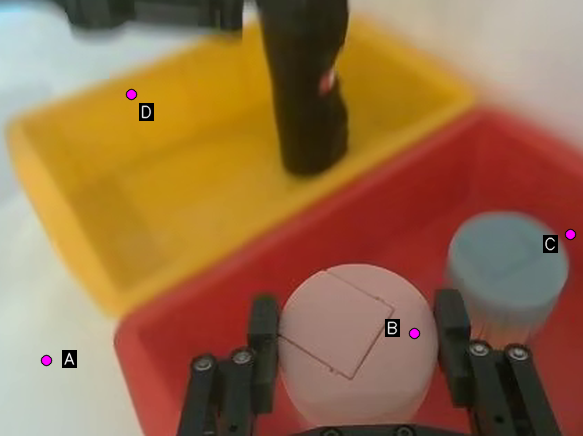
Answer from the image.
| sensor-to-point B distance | 16.0 cm |
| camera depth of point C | 29.1 cm |
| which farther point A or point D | Point D |
